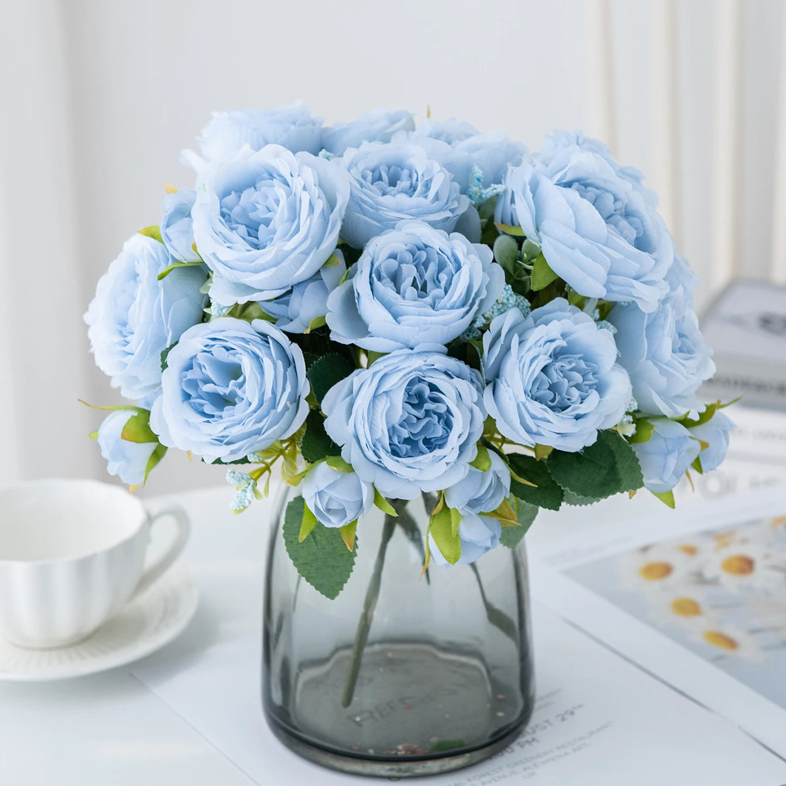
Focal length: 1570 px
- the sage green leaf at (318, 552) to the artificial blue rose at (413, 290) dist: 11.6 centimetres
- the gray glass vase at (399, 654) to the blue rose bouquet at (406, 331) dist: 17.9 centimetres
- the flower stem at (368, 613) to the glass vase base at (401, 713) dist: 4.8 centimetres
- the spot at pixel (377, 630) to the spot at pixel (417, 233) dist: 19.1 centimetres
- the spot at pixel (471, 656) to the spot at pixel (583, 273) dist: 20.1 centimetres
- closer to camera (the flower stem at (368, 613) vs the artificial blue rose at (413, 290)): the artificial blue rose
